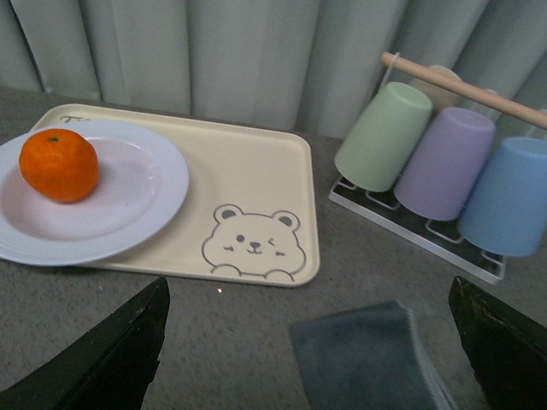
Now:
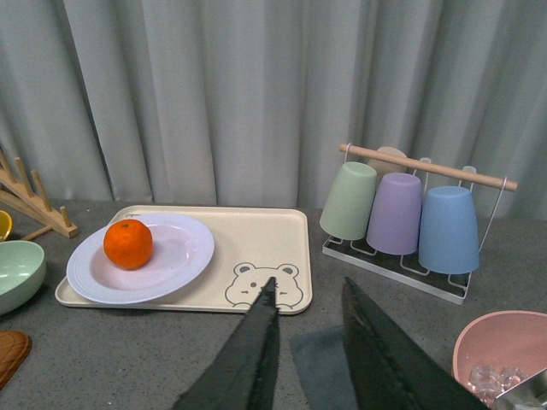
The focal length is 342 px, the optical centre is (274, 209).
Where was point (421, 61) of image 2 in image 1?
out of view
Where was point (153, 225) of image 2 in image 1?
[99, 139]
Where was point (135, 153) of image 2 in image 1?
[72, 24]
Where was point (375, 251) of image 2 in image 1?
[398, 206]
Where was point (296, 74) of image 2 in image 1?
out of view
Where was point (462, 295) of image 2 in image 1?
[498, 273]
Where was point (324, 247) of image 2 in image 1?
[332, 191]
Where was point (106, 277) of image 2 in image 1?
[26, 214]
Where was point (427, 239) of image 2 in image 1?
[484, 206]
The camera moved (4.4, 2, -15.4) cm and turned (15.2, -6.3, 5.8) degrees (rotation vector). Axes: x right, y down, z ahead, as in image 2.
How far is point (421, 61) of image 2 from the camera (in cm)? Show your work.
Same point in image 1: out of view, so can't triangulate
Depth ≈ 58.6 cm
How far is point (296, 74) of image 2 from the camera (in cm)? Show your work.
Same point in image 1: out of view, so can't triangulate
Depth ≈ 60.5 cm
